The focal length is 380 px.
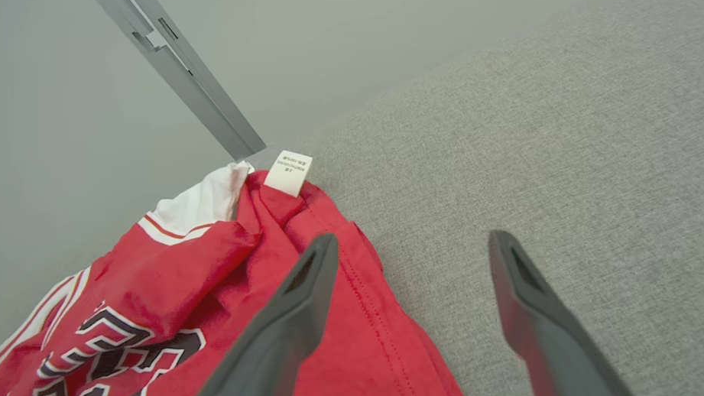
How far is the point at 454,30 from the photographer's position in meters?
0.651

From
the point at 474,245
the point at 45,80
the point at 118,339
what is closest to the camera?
the point at 474,245

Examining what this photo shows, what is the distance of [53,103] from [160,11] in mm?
260

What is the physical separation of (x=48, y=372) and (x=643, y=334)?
0.306 m

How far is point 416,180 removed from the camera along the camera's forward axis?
0.865 feet

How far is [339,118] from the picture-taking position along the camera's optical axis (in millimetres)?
420

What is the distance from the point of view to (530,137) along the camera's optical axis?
0.242 m

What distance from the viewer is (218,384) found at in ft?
0.213

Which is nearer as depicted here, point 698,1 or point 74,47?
point 698,1

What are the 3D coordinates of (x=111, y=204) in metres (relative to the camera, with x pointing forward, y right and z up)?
(0.826, -0.490, -0.015)

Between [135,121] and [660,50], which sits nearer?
[660,50]

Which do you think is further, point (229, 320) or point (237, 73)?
point (237, 73)

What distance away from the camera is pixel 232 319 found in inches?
8.64

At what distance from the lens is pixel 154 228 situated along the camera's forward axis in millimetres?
378

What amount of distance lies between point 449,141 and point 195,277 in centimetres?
19.6

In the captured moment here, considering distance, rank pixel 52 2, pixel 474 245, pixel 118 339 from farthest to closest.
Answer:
1. pixel 52 2
2. pixel 118 339
3. pixel 474 245

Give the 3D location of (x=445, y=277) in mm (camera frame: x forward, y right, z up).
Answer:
(195, 50, -43)

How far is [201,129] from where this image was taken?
742 millimetres

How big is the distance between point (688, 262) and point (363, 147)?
0.241 metres

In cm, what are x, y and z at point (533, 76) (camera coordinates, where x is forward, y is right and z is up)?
(29.6, 15.0, 10.1)

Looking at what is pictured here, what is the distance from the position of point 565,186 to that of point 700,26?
0.652 ft

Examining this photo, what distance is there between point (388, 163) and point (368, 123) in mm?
87

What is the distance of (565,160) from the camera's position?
0.214 meters
